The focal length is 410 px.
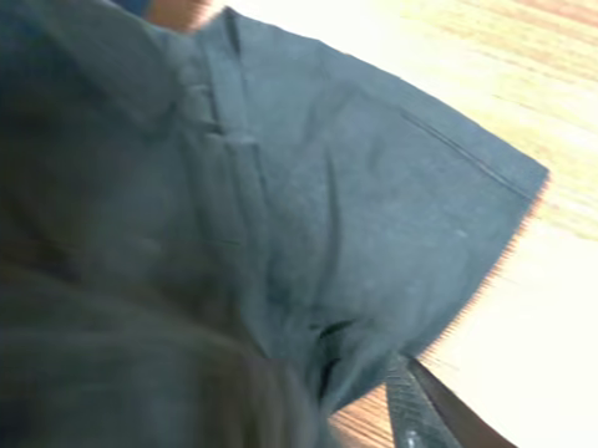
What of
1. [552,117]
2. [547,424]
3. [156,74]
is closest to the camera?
[547,424]

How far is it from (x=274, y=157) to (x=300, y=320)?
0.103 m

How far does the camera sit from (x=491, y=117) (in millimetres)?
246

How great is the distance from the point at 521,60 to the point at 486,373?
0.196m

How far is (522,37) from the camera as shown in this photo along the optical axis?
0.256 metres

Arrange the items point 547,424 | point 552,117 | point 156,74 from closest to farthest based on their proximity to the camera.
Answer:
point 547,424, point 552,117, point 156,74

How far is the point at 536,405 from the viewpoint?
0.206 m

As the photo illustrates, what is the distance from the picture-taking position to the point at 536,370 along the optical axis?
21.0 cm

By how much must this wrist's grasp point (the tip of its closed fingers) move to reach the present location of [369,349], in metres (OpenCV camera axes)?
(0.035, 0.035, 0.129)

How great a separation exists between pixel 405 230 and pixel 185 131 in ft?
0.508

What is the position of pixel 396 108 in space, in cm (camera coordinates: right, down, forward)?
(6.3, -7.4, 25.6)

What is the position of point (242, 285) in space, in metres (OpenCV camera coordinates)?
(-0.033, 0.037, 0.241)

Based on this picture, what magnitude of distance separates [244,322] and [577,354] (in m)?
0.183

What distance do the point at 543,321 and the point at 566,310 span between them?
0.046 ft

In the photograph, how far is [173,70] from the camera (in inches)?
10.83

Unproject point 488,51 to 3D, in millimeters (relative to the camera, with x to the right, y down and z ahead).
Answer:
(124, -113, 257)

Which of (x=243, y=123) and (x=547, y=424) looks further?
(x=243, y=123)

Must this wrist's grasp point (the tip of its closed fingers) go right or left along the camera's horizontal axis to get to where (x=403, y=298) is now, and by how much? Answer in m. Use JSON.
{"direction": "right", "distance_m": 0.055}

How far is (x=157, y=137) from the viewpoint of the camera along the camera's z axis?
10.40 inches

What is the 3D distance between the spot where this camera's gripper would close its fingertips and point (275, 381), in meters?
0.141

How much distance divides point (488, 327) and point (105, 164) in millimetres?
244

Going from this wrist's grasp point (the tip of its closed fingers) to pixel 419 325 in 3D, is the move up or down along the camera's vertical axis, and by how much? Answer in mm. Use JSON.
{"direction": "down", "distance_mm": 22}

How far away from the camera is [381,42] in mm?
268

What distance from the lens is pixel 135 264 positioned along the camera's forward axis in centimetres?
23.8

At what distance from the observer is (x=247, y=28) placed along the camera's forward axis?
286 mm

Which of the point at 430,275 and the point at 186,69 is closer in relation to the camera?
the point at 430,275

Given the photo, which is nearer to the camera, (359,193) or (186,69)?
(359,193)
